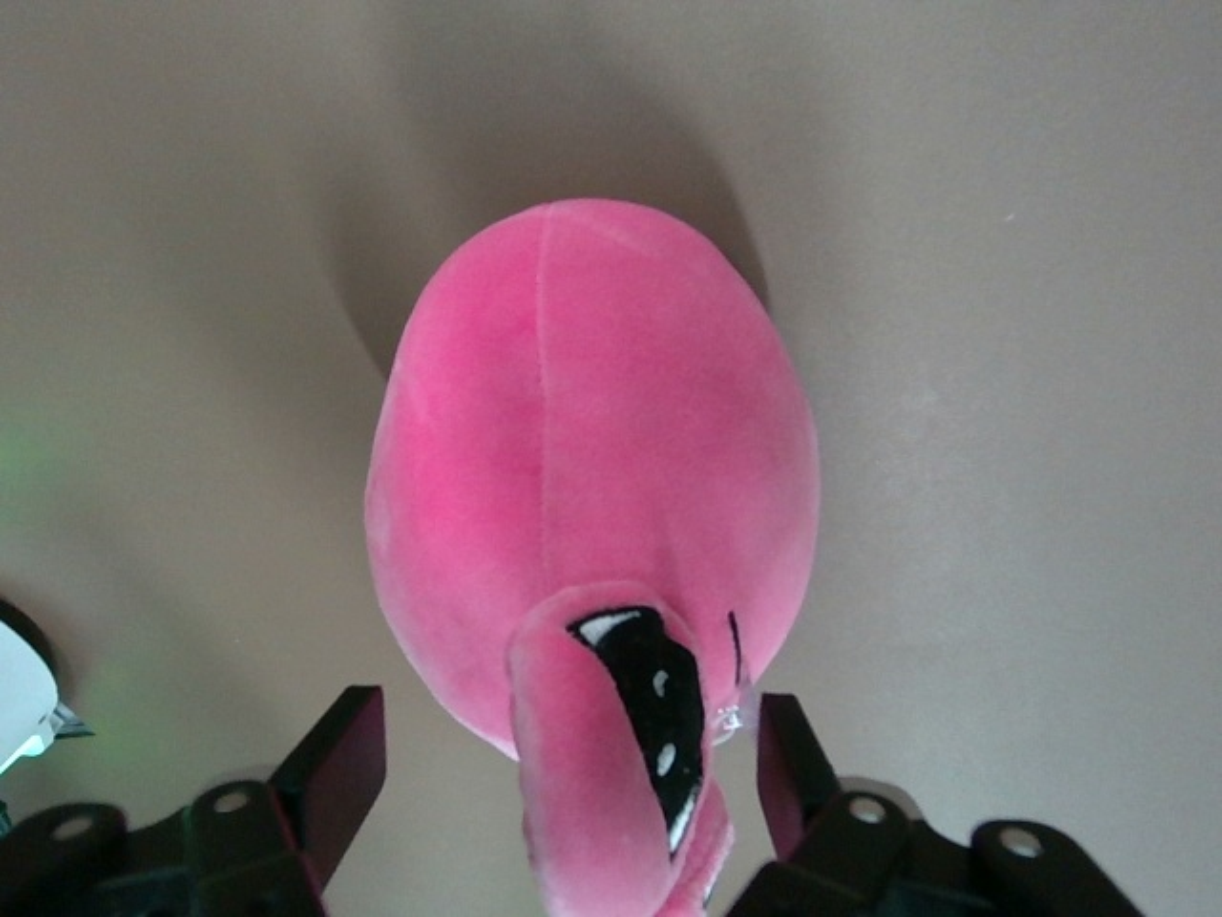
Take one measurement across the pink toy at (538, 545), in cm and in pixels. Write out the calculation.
Physical size ≈ 12.6 cm
Edge pixels: (367, 504), (797, 609)
Size in pixels = √((797 − 367)² + (609 − 504)²) = 443 px
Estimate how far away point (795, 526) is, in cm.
20.1
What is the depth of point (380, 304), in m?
0.282
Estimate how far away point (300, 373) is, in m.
0.306
